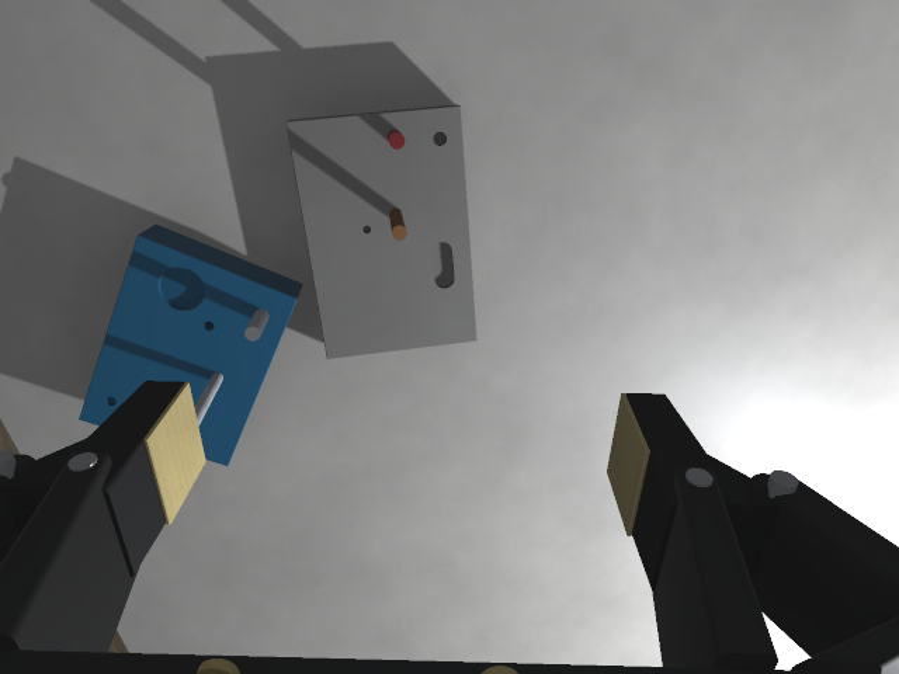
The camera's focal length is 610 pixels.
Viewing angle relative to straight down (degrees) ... 23°
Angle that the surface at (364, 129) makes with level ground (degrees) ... 0°
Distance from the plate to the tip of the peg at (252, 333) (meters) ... 0.03 m
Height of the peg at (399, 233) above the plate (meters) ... 0.05 m
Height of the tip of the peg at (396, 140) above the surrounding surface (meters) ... 0.03 m
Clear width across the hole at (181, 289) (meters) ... 0.02 m
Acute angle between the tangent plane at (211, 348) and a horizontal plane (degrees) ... 0°
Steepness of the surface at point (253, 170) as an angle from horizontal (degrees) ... 0°
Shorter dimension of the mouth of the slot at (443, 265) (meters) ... 0.01 m
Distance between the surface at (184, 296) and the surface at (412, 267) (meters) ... 0.12 m
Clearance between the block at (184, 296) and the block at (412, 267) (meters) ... 0.01 m
